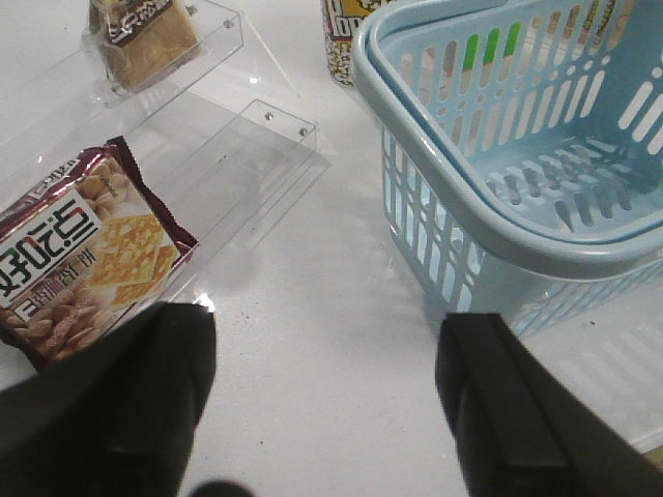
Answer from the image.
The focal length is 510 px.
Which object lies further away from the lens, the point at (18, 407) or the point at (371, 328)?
point at (371, 328)
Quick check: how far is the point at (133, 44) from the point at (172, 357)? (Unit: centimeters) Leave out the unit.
35.5
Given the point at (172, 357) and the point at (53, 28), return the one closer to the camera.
point at (172, 357)
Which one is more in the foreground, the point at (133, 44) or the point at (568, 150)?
point at (133, 44)
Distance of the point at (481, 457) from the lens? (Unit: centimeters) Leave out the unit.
8.1
